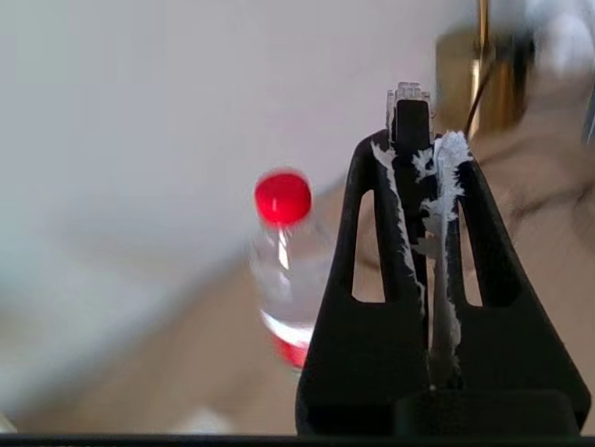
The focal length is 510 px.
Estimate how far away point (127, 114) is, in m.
0.395
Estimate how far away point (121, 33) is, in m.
0.370
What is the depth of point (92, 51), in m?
0.360
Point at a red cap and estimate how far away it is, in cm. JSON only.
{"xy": [282, 194], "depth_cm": 28.6}
